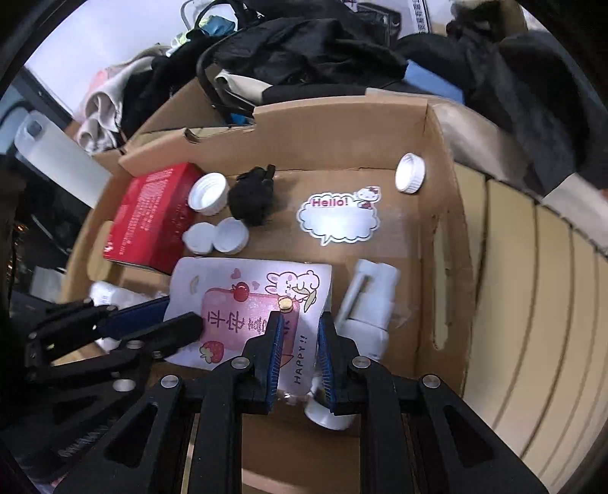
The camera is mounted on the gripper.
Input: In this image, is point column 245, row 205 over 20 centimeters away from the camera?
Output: no
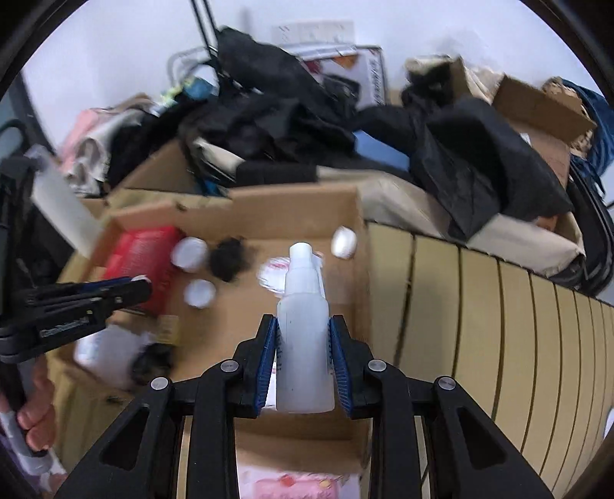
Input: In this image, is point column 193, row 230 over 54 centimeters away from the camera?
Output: no
